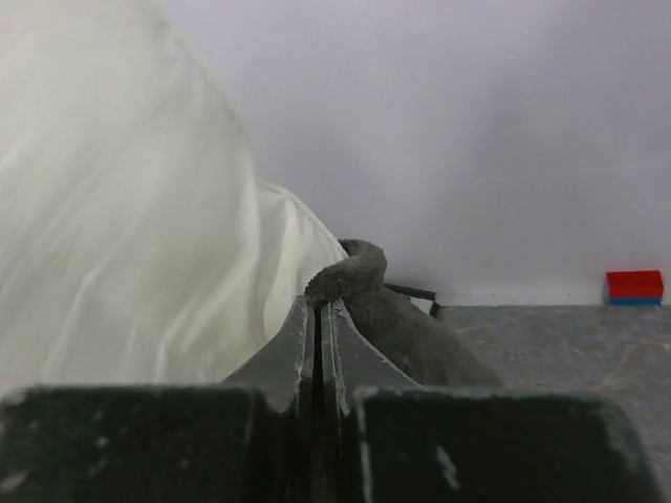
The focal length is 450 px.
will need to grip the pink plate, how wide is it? Not in frame
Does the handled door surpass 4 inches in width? Not in this picture
